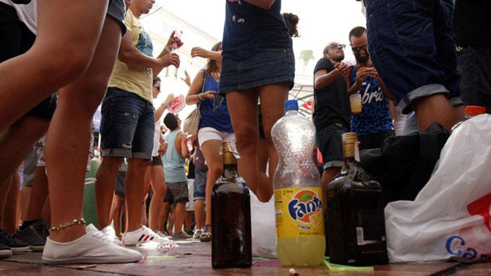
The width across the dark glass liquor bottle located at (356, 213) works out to twelve centimetres.
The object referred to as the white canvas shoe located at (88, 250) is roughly twenty-three centimetres long.
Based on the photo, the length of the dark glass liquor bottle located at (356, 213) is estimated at twenty-eight centimetres.
